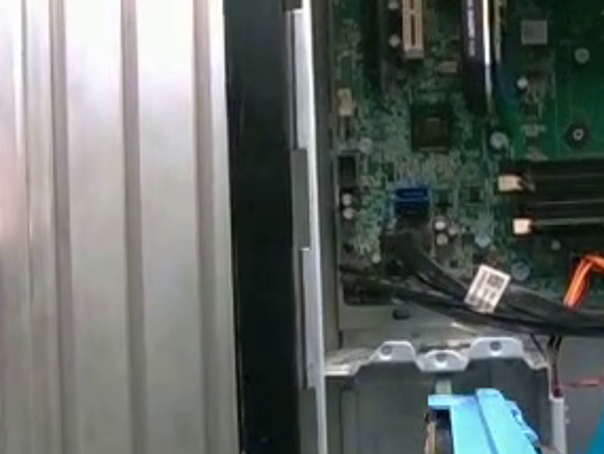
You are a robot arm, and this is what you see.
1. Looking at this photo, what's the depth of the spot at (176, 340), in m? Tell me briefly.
Around 0.459 metres.
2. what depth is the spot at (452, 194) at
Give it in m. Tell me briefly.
Roughly 0.411 metres.
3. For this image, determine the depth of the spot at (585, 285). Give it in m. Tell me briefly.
Close to 0.363 metres.
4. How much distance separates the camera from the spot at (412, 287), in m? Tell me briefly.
0.361 metres from the camera.
